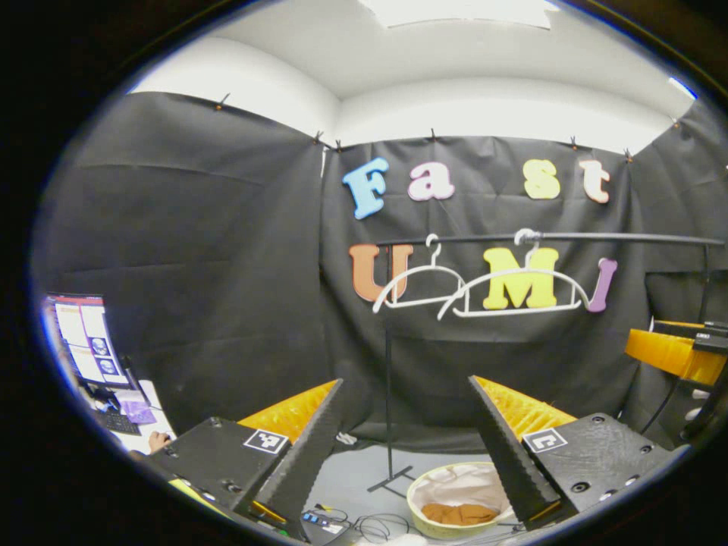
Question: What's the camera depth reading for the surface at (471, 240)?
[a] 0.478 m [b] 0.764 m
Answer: [a] 0.478 m

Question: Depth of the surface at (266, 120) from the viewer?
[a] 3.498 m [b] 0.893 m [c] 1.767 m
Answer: [b] 0.893 m

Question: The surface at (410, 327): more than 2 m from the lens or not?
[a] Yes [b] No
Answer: [b] No

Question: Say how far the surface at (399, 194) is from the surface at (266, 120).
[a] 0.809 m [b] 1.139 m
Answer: [a] 0.809 m

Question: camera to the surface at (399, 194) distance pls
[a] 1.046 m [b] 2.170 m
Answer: [a] 1.046 m

